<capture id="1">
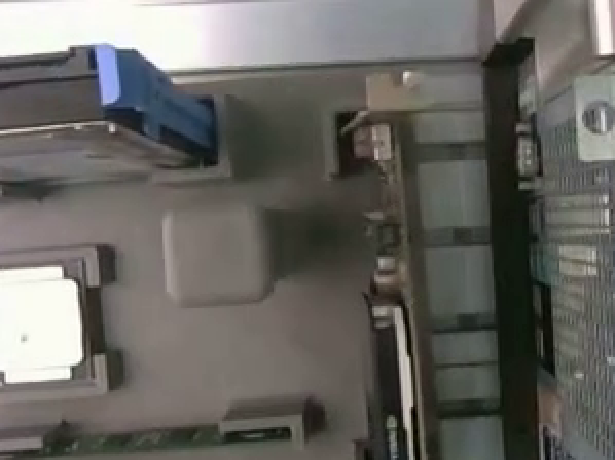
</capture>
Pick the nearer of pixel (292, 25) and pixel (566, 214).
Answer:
pixel (566, 214)
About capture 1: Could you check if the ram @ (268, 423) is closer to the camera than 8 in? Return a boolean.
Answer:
false
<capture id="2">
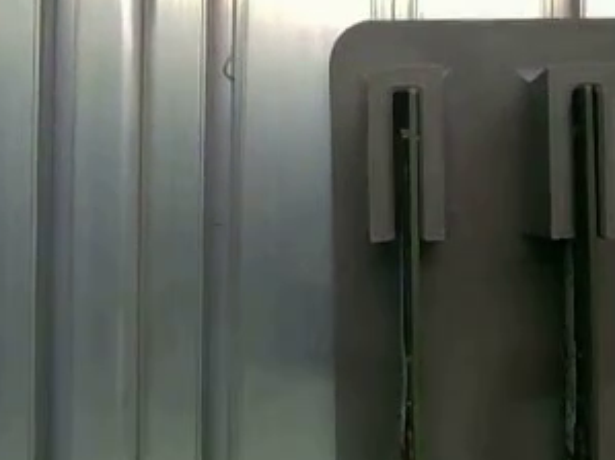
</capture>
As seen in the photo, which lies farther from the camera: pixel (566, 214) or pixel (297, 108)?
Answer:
pixel (297, 108)
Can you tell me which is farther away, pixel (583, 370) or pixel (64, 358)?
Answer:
pixel (64, 358)
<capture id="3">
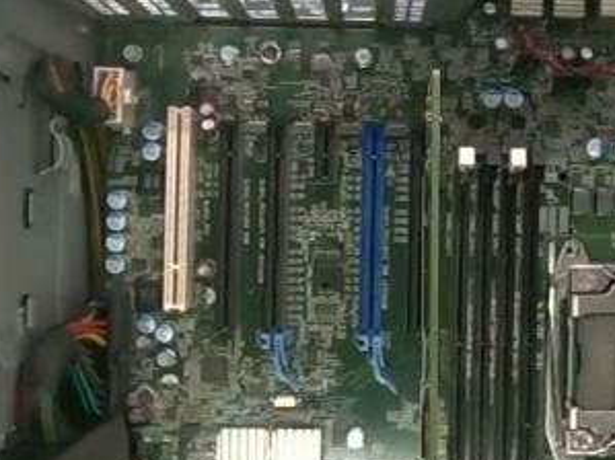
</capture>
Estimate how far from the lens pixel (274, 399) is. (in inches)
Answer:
13.9 in
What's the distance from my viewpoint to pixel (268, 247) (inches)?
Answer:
13.7 in
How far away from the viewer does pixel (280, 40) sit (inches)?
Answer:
14.0 in
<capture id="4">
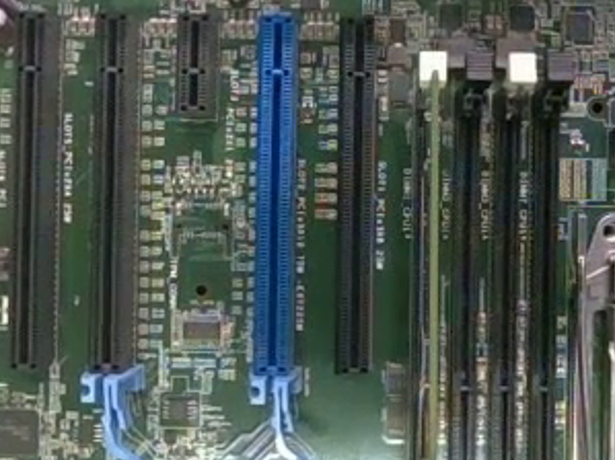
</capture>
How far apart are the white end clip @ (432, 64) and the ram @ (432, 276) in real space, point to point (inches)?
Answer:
2.1 in
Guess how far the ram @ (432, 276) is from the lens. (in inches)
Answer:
8.1 in
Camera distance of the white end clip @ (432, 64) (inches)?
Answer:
7.6 in
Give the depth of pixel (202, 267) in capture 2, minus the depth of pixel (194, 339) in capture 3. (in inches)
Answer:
-6.5 in
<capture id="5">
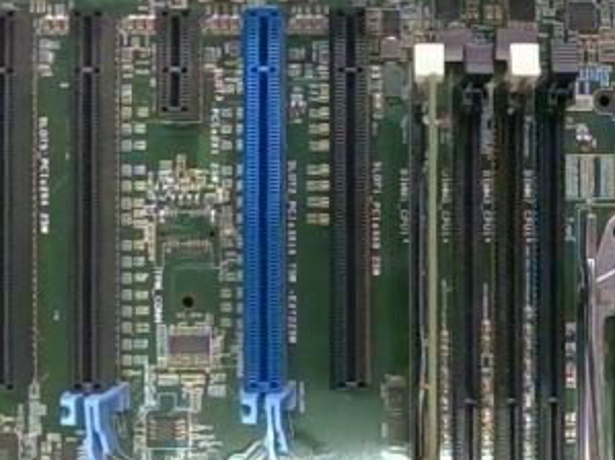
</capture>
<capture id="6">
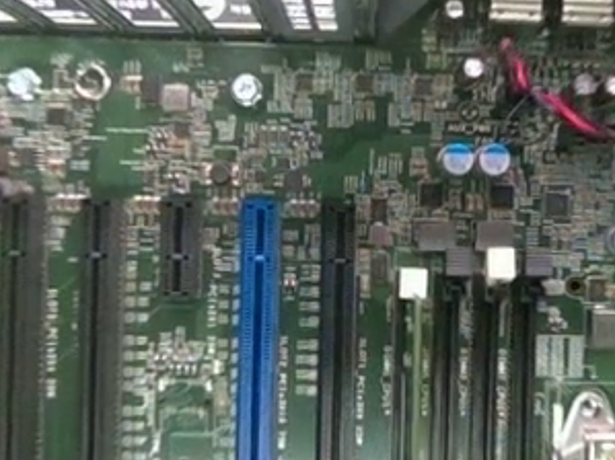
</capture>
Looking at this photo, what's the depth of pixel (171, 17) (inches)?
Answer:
7.9 in
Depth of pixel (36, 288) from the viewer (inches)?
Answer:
8.6 in
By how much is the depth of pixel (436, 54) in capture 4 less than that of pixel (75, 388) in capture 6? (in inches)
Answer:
1.2 in
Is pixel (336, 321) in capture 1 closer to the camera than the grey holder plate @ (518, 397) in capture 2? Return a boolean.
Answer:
false
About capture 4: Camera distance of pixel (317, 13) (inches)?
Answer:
8.4 in
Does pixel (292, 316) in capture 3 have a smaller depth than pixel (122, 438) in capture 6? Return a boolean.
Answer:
false
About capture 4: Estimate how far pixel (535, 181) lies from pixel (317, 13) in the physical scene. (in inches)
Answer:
2.9 in
